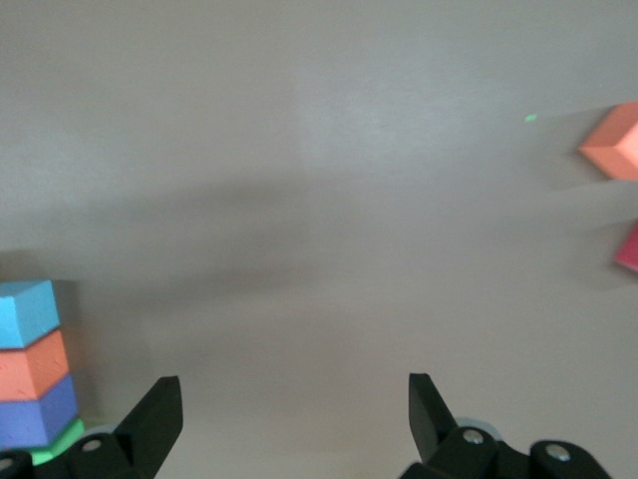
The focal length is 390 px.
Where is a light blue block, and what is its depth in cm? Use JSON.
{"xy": [27, 301], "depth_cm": 43.3}
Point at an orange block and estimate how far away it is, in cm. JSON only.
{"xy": [32, 369], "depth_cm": 43.9}
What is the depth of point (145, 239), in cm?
46.4
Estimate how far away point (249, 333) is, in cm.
49.2
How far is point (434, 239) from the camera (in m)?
0.468
